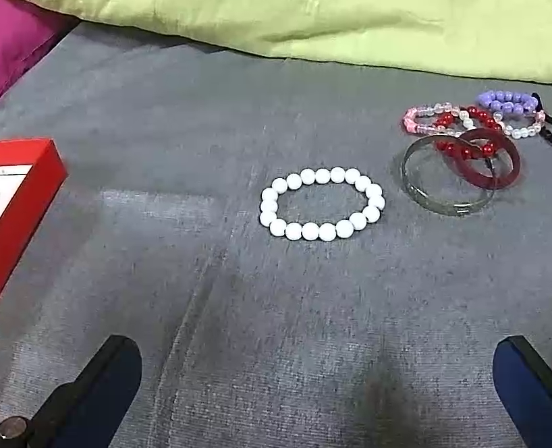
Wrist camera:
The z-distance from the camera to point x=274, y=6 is 0.351 m.
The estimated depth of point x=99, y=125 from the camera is 0.316 m.
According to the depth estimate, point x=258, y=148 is 0.279 m from the camera.
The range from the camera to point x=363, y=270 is 0.201 m.
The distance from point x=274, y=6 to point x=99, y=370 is 0.357 m.
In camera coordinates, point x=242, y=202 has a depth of 0.244 m.
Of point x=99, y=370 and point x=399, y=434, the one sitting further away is point x=399, y=434.
